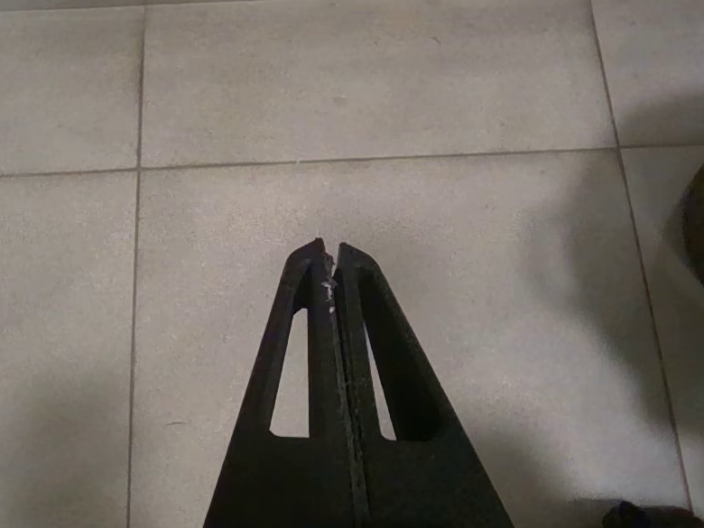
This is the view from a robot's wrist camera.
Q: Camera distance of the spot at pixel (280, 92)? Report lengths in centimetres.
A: I'd estimate 75.0cm.
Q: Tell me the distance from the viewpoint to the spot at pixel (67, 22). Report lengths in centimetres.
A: 74.8cm or so.
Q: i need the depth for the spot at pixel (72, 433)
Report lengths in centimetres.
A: 61.9cm.
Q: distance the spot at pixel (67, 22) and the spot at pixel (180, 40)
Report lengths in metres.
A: Around 0.153m.
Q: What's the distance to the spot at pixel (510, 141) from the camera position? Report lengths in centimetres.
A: Around 75.8cm.
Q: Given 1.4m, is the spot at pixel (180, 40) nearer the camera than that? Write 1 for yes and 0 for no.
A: 1
